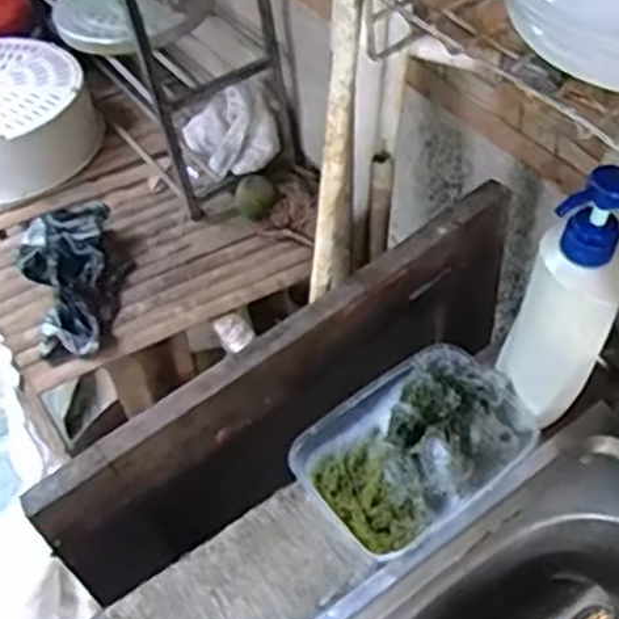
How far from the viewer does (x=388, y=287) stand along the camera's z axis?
693 millimetres

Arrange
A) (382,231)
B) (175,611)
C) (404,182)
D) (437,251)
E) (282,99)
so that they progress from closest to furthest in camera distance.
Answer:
(175,611)
(437,251)
(382,231)
(404,182)
(282,99)

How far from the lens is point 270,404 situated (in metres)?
0.683

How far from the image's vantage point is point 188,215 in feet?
3.806

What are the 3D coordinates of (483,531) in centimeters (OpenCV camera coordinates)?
(12.9, 16.4, 58.7)

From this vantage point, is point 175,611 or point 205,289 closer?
point 175,611

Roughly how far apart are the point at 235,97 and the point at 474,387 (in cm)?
66.0

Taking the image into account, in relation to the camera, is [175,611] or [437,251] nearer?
[175,611]

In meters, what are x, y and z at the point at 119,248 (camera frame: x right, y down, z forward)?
(-0.256, -0.083, 1.080)

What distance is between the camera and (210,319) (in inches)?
40.27

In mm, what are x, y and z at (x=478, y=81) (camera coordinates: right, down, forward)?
(170, -230, 786)

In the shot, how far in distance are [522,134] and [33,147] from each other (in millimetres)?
733

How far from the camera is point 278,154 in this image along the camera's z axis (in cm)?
115.7

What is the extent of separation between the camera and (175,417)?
61.5 cm

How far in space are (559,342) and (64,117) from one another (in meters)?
0.905

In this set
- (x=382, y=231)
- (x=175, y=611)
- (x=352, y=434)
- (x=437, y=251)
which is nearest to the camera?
(x=175, y=611)

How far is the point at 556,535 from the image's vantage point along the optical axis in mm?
608

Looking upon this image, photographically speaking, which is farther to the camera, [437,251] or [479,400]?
[437,251]

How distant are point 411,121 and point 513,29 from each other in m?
0.458

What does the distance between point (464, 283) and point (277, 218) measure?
41.9 cm

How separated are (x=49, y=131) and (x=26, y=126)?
0.031 metres

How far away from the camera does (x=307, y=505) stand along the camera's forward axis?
2.012 feet

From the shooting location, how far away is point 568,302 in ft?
1.686
